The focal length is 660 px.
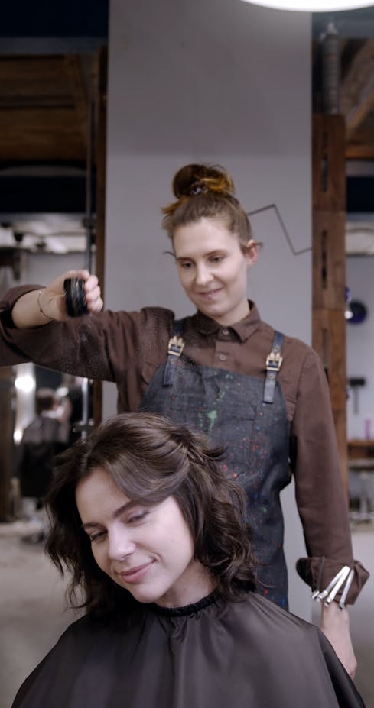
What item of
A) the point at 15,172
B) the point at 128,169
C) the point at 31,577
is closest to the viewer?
the point at 31,577

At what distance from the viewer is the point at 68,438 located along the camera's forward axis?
49.5 inches

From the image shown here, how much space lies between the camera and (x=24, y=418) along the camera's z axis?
1235 millimetres

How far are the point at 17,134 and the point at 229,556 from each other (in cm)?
114

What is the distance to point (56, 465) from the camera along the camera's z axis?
113 cm

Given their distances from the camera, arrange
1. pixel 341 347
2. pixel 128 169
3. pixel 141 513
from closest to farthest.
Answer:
pixel 141 513 < pixel 128 169 < pixel 341 347

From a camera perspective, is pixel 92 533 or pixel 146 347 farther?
pixel 146 347

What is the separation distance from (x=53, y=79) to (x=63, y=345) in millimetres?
2194

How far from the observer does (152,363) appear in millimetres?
1337

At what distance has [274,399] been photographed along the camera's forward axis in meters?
1.39

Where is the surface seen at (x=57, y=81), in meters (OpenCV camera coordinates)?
(-0.55, -1.17, 2.79)

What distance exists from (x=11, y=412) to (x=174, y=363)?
1.08ft

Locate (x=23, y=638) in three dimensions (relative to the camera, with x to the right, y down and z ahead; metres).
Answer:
(-0.29, 0.51, 1.17)

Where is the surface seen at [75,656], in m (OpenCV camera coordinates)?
(-0.20, 0.53, 1.16)

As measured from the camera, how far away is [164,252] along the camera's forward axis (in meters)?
1.54

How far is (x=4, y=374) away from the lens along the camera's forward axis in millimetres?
1237

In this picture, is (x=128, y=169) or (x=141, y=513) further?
(x=128, y=169)

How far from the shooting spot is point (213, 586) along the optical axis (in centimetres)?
118

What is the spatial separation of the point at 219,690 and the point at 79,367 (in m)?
0.61

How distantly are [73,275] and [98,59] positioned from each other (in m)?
1.10

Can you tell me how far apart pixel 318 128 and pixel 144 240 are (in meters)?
0.77

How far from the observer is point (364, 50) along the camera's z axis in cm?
208

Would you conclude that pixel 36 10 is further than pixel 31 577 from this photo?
Yes
